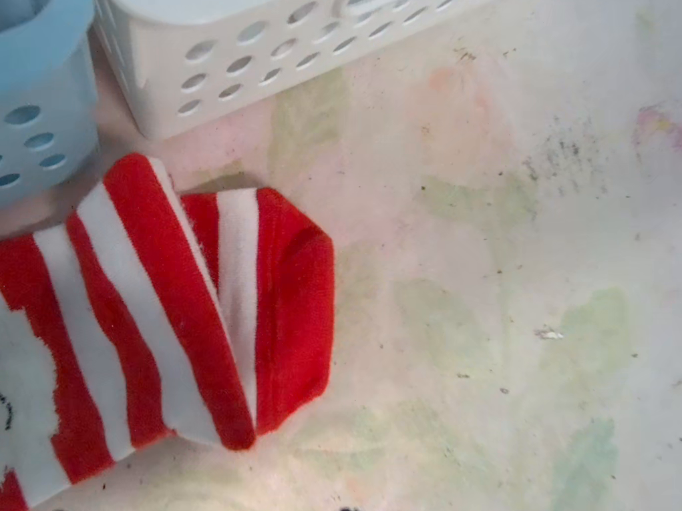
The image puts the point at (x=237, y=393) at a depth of 13 centimetres.
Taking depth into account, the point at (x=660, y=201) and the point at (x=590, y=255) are 4 centimetres apart.
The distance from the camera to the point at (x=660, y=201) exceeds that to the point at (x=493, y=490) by 5 centimetres.
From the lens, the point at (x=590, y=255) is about 21 centimetres away.
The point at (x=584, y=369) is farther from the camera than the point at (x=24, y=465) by 9 centimetres.
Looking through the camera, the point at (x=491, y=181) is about 20 centimetres away.
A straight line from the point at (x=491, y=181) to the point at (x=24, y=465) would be 19 centimetres long.
